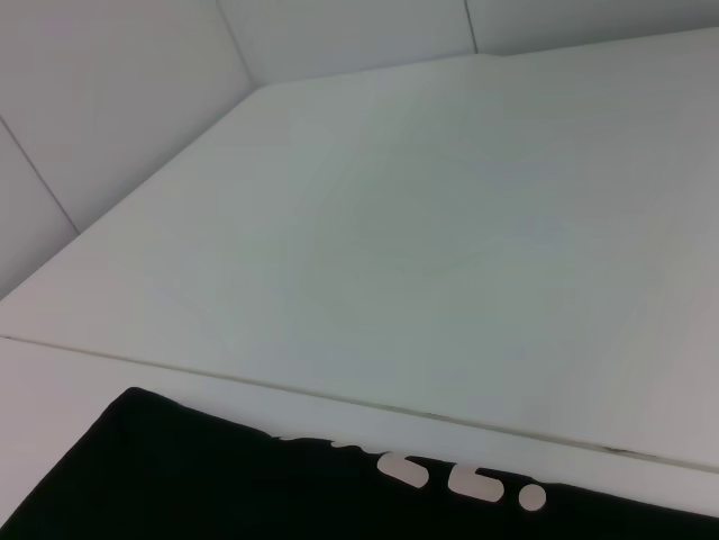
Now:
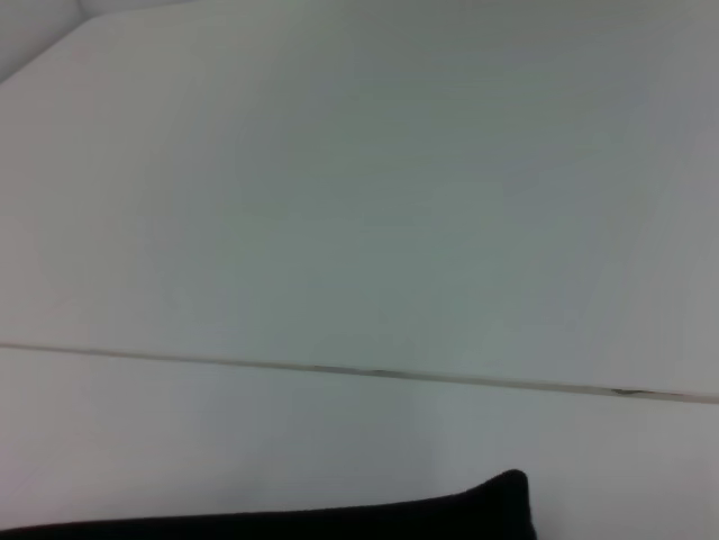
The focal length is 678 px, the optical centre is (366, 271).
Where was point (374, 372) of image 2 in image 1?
[426, 414]
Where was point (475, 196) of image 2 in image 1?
[536, 270]
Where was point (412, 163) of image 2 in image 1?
[491, 236]
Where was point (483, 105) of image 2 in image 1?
[563, 183]
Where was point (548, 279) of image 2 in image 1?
[577, 349]
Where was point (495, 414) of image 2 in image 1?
[509, 457]
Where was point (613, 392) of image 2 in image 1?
[604, 448]
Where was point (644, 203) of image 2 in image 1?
[675, 286]
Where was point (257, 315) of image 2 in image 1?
[349, 360]
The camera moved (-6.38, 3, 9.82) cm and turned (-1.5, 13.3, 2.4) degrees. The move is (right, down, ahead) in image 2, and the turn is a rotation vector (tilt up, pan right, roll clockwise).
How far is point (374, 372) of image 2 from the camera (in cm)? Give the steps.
In image 1: (426, 414)
Lens distortion: small
Corrected for the turn = (426, 414) rotated by (1.5, -13.3, -2.4) degrees = (274, 397)
Shift in x = 274 − 374 = -100 px
Pixels from centre = 274 − 366 = -92 px
Depth = (focal length × move right − pixels from centre × move ahead) ÷ shift = (678 × (-6.38) − (-92) × 9.82) ÷ (-100) = (-4325.64 − (-903.44)) ÷ (-100) = -3422.2 ÷ (-100) = 34.2 cm
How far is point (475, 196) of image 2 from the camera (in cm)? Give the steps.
In image 1: (536, 270)
Lens distortion: small
Corrected for the turn = (536, 270) rotated by (1.5, -13.3, -2.4) degrees = (375, 249)
Shift in x = 375 − 475 = -100 px
Pixels from centre = 375 − 366 = 9 px
Depth = (focal length × move right − pixels from centre × move ahead) ÷ shift = (678 × (-6.38) − 9 × 9.82) ÷ (-100) = (-4325.64 − 88.38) ÷ (-100) = -4414.02 ÷ (-100) = 44.1 cm
